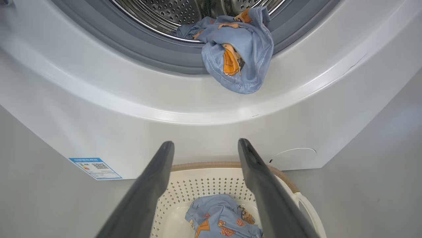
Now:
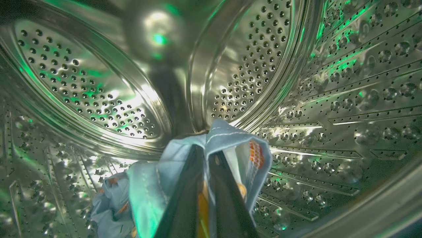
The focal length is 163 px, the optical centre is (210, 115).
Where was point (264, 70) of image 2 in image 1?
out of view
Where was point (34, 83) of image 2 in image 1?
out of view
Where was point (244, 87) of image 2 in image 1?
out of view
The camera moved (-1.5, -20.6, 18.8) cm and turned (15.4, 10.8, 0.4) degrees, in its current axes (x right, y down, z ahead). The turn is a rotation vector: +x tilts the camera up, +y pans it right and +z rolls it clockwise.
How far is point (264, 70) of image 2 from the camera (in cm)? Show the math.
Match in image 1: out of view, so can't triangulate
Estimated depth ≈ 29.8 cm
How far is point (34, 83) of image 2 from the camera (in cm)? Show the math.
Match in image 1: out of view, so can't triangulate
Estimated depth ≈ 23.9 cm
